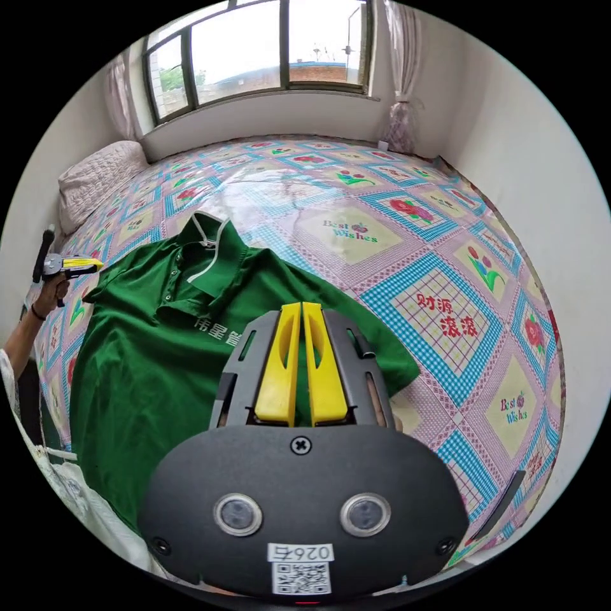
1. Does the camera see the surface at 240,403 from a shorter distance than the surface at 423,226? Return JSON.
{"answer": true}
2. What is the depth value of the surface at 323,245? Report lengths in mm. Return JSON.
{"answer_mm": 377}
3. Which is the far one, the surface at 368,198 or the surface at 377,161? Return JSON.
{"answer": "surface at 377,161"}
4. How far does the camera sit from the surface at 346,177? Report lengths in mm. Return JSON.
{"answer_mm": 582}
